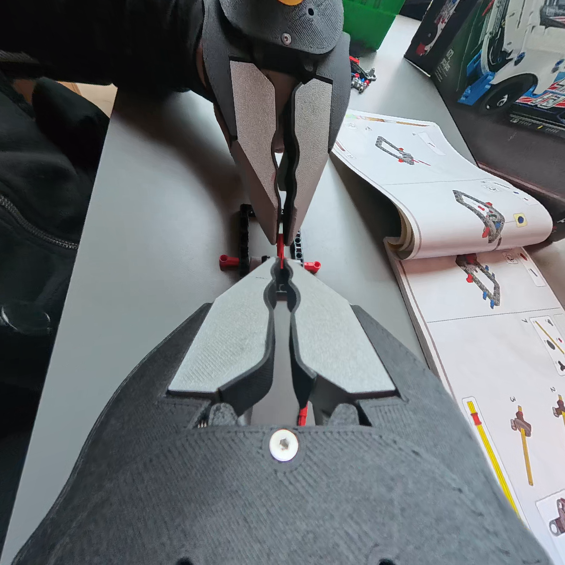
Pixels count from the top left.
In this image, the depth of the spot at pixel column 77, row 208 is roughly 21.8 centimetres.
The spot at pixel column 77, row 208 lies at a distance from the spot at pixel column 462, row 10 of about 63.8 centimetres.
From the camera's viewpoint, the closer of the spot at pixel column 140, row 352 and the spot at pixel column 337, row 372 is the spot at pixel column 337, row 372.
